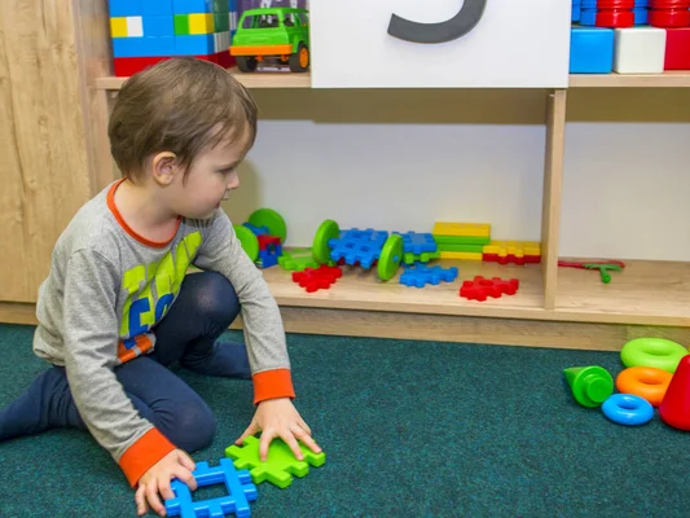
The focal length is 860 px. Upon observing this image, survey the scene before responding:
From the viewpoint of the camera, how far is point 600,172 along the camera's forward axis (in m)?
1.76

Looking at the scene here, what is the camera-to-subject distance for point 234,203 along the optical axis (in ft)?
6.36

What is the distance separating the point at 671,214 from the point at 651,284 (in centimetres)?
21

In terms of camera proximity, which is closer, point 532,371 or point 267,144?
point 532,371

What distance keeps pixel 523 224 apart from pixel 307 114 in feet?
1.69

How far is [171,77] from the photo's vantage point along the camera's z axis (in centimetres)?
105

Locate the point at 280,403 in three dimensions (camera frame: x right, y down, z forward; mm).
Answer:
(-89, 198, 1187)

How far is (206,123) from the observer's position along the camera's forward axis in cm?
104

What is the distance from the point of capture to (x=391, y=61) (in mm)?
1454

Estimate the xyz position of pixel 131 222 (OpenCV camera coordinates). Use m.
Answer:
(-0.28, -0.05, 1.12)

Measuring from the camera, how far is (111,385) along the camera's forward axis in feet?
3.51

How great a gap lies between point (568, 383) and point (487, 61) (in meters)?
0.54

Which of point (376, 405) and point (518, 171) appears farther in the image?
point (518, 171)

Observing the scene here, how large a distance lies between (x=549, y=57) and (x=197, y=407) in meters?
0.78

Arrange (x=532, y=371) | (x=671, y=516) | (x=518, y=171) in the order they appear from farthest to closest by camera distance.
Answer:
(x=518, y=171)
(x=532, y=371)
(x=671, y=516)

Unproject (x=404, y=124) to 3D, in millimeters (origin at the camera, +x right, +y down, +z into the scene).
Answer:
(125, -281, 1815)

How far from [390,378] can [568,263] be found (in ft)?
1.77

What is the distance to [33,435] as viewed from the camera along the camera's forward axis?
4.11ft

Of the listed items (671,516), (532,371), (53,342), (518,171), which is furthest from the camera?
(518,171)

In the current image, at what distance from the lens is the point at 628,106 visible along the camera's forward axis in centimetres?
172

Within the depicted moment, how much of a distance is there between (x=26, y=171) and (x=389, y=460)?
896 millimetres

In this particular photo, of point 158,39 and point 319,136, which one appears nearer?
point 158,39

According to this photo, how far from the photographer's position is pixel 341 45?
1.46 m
